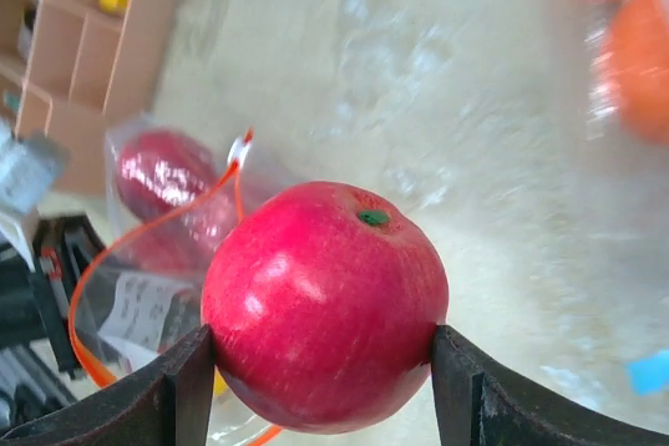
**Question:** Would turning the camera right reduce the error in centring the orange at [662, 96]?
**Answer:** Yes.

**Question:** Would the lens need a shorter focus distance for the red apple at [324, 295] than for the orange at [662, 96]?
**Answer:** Yes.

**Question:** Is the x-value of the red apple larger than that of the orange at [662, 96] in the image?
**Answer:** No.

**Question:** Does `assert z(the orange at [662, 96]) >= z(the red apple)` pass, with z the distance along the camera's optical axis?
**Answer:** Yes.

